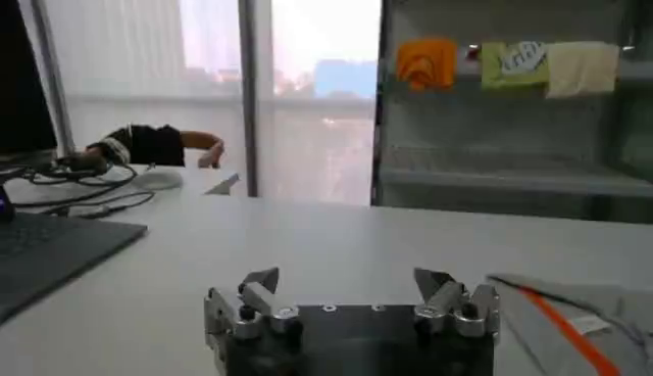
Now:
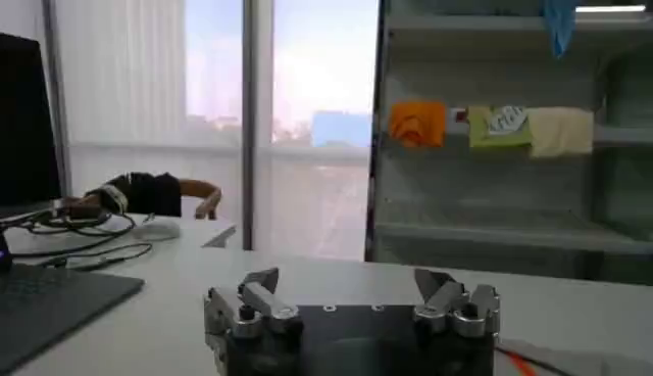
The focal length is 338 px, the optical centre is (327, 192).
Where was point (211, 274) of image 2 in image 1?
[215, 222]
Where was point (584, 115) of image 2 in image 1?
[608, 49]
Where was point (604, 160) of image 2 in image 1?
[623, 101]
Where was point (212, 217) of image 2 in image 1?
[216, 166]
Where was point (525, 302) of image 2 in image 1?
[535, 243]
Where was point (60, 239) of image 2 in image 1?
[62, 189]
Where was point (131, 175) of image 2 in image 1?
[131, 127]
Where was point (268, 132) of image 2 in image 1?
[270, 83]
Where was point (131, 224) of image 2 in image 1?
[132, 173]
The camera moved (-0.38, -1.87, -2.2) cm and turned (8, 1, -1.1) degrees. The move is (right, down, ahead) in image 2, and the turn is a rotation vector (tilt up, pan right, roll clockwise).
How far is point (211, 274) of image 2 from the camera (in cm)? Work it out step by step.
Same point in image 1: (215, 222)
Lens distortion: small
Without the rotation = (215, 222) rotated by (-8, -1, 1.1) degrees = (205, 269)
Shift in x = 205 − 211 = -6 px, too small to triangulate
Depth ≈ 58.3 cm
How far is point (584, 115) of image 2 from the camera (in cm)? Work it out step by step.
Same point in image 1: (608, 49)
Lens distortion: small
Without the rotation = (608, 49) rotated by (-8, -1, 1.1) degrees = (588, 108)
Shift in y = 108 − 115 = -7 px, too small to triangulate
Depth ≈ 106.9 cm
